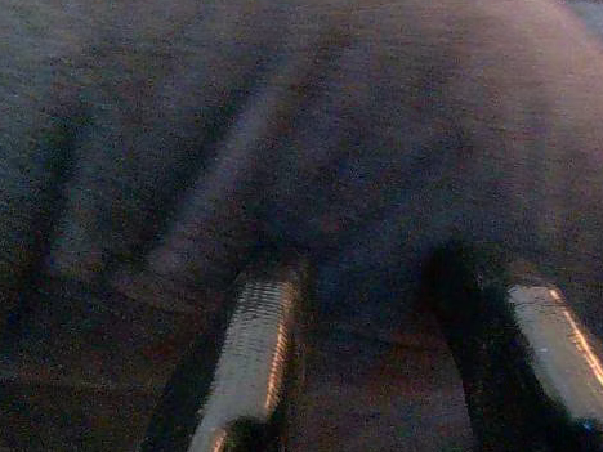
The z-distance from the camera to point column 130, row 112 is 9 centimetres.
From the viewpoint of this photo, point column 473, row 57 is 10 centimetres away.
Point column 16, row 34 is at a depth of 9 centimetres.
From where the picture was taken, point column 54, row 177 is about 9 centimetres away.
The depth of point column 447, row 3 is 10 centimetres.
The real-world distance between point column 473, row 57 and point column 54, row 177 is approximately 8 centimetres.
